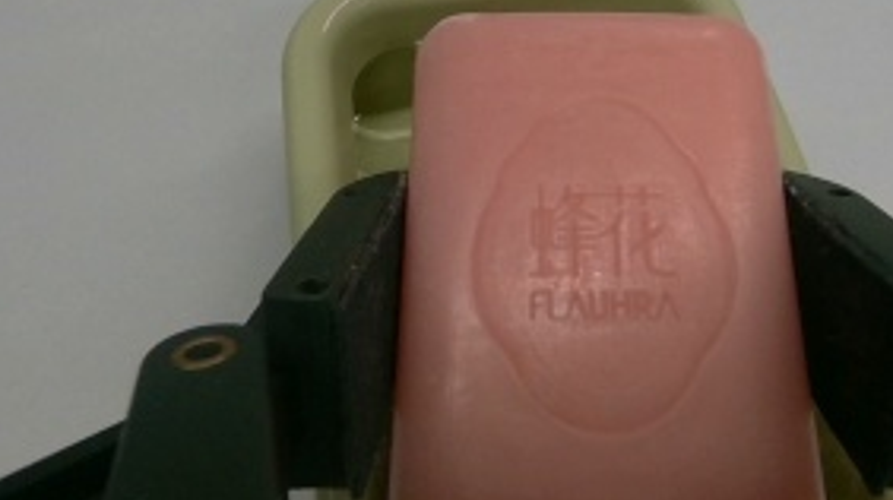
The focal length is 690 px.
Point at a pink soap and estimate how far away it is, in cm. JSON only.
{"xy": [606, 412], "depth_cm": 7.1}
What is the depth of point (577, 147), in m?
0.082
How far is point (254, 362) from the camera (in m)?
0.063
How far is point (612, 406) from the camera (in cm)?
7.1
